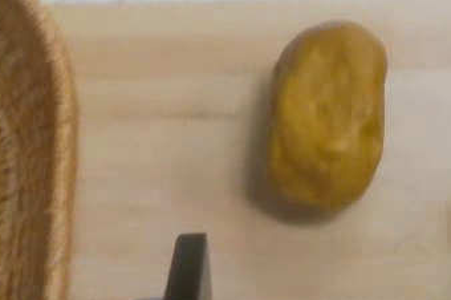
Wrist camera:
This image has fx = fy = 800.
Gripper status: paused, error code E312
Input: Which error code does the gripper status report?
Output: E312
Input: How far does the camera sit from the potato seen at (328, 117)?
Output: Depth: 15.0 inches.
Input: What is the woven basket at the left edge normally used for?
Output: holding or carrying things
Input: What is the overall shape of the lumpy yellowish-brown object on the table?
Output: a rounded oval
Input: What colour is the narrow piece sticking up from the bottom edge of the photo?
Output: black or dark grey
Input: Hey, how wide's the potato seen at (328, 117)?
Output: Somewhere near 2.2 inches.
